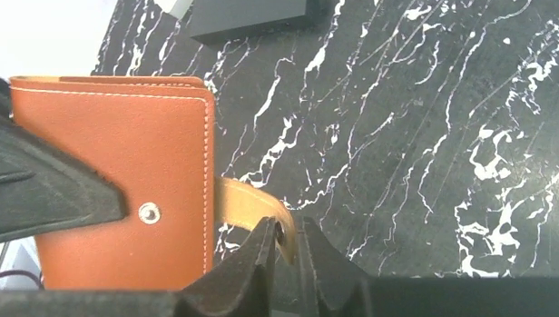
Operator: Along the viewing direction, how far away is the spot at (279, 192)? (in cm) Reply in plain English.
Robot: From where the picture was taken, the spot at (279, 192) is about 40.2 cm away.
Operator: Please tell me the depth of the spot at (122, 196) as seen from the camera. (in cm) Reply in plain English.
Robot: From where the picture was taken, the spot at (122, 196) is about 15.9 cm away.
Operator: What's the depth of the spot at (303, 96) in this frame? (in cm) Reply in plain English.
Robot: Along the camera's viewing axis, the spot at (303, 96) is 40.2 cm out.
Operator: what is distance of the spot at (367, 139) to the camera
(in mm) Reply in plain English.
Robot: In camera coordinates, the spot at (367, 139) has a depth of 356 mm.
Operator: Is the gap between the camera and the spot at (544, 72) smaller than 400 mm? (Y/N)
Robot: Y
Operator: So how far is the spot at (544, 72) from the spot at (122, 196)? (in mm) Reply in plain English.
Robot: As the crow flies, the spot at (544, 72) to the spot at (122, 196) is 300 mm.
